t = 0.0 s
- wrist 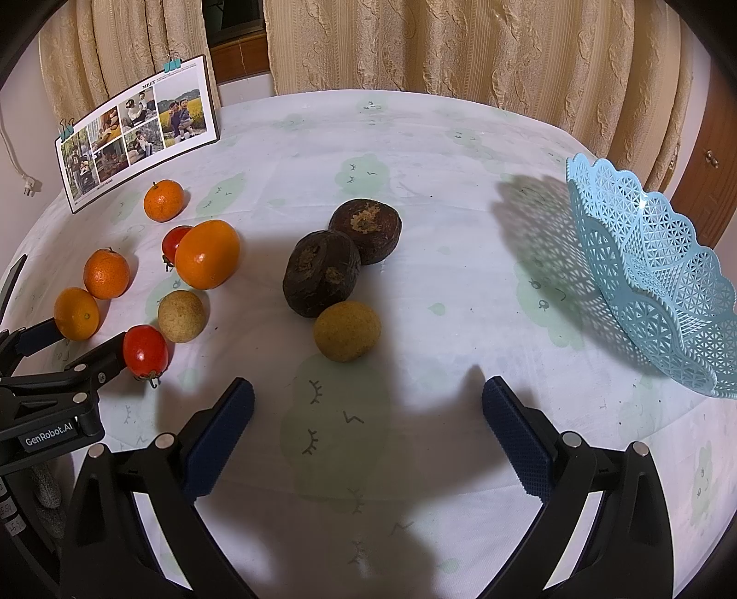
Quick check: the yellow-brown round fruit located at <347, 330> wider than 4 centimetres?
no
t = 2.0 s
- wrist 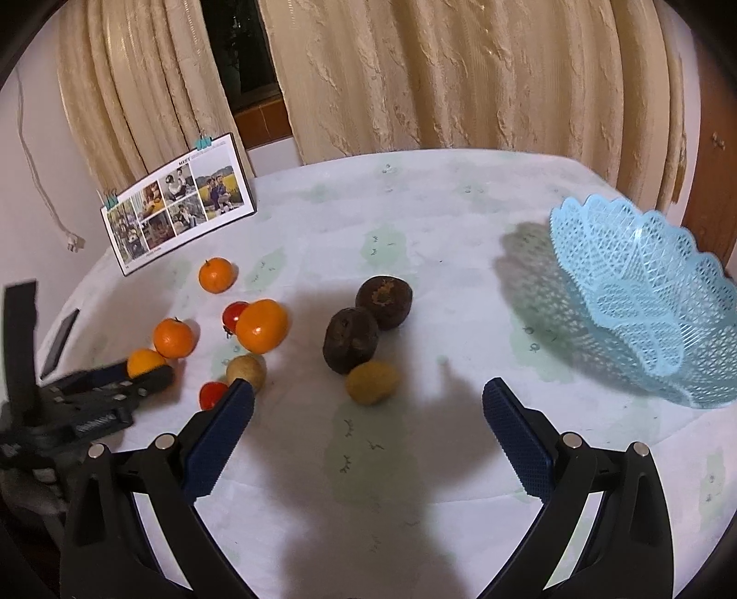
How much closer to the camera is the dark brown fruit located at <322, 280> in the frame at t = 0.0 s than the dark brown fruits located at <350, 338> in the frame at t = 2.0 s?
4.6 centimetres
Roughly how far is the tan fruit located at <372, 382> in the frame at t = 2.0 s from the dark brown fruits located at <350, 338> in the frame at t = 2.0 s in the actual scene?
about 3.0 centimetres
